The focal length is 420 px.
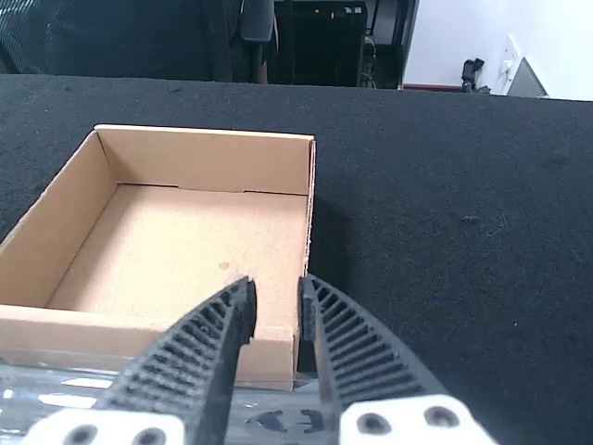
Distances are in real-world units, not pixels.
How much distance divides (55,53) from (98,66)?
0.081m

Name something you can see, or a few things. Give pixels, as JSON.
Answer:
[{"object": "box", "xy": [112, 337]}]

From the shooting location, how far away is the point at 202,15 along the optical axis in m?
0.709

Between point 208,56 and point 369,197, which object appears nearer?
point 369,197

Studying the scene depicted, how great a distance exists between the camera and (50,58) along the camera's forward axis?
0.774 meters

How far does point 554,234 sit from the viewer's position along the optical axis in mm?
293

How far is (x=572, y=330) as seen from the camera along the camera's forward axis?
242mm

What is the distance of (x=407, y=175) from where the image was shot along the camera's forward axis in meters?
0.332

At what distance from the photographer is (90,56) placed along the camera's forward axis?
75.7 centimetres

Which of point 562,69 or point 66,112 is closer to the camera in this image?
point 66,112

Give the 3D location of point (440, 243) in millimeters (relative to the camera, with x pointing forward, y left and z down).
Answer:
(287, -102, 17)

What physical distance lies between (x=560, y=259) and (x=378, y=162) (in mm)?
144

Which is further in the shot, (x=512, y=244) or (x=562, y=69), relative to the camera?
(x=562, y=69)

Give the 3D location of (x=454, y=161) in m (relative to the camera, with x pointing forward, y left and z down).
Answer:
(0.345, -0.134, -0.047)

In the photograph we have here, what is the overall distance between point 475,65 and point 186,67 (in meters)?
1.212

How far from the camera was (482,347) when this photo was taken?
23.4 centimetres

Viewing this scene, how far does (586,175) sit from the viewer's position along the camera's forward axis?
334 millimetres

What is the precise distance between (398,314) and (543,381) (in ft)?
0.263
